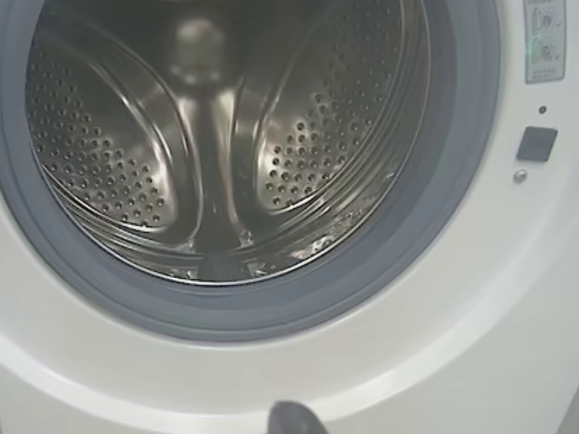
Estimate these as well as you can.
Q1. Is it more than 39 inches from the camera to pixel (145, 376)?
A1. No.

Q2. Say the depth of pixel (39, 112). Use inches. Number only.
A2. 17.1

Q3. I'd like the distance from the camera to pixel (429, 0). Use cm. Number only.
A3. 45.5

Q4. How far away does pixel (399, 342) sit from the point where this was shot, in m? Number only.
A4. 0.549

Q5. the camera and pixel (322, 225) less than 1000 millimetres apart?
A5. Yes.

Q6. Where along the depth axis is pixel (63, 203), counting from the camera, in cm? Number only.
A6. 46.5

